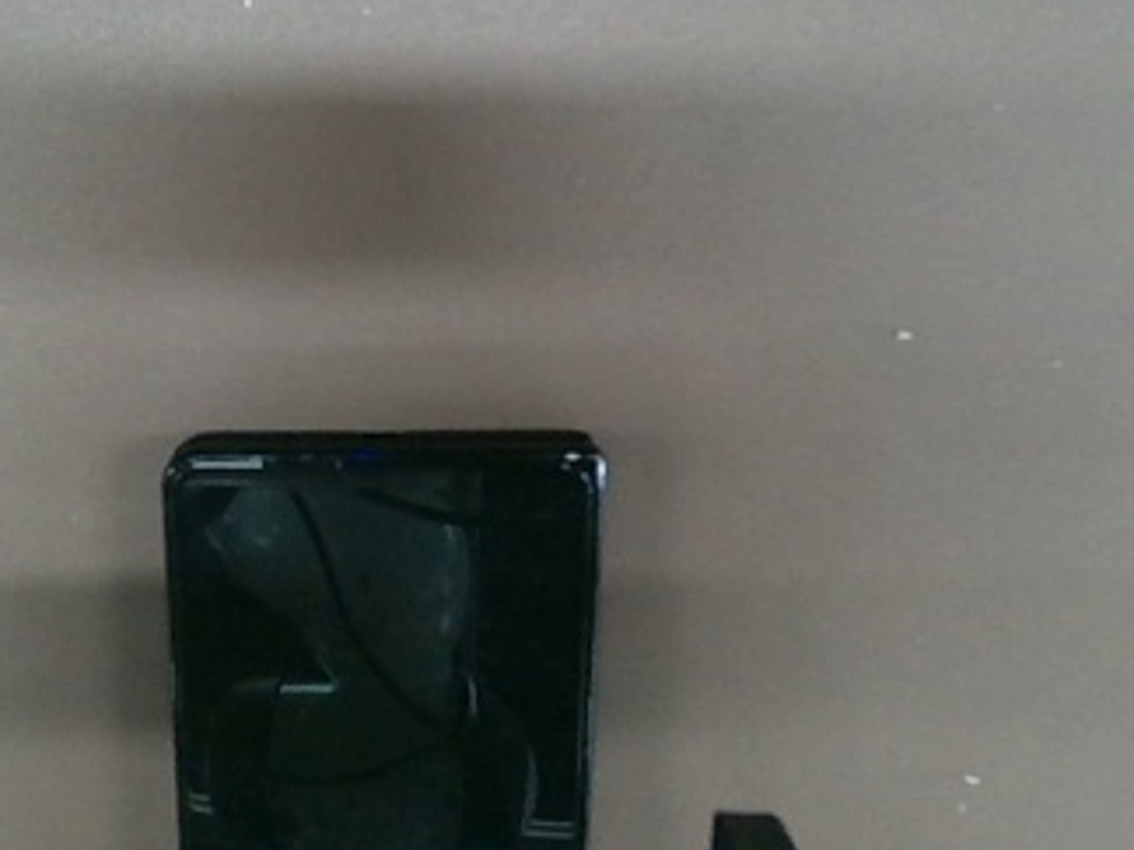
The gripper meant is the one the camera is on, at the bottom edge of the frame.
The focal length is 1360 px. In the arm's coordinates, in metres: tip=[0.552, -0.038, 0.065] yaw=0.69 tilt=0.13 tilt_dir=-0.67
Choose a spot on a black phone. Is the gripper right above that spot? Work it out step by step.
Black phone: pixel (379, 592)
Where the gripper would land: (334, 629)
Gap right in the image ≈ 0.008 m
Gap up in the image ≈ 0.006 m
Image right, in the arm's axes = (cos(yaw), sin(yaw)) = (cos(0.69), sin(0.69)) = (0.771, 0.637)
Image up, in the arm's axes = (-sin(yaw), cos(yaw)) = (-0.637, 0.771)
Move = gap right * image right + gap up * image up = 0.008 * (0.771, 0.637) + 0.006 * (-0.637, 0.771) = (0.002, 0.010) m
Target = tip + move = (0.552, -0.038) + (0.002, 0.010) = (0.554, -0.028) m
Distance to move = sqrt(0.002^2 + 0.010^2) = 0.010 m
Lined up (within 0.02 m)? 0.010 < 0.02, so yes
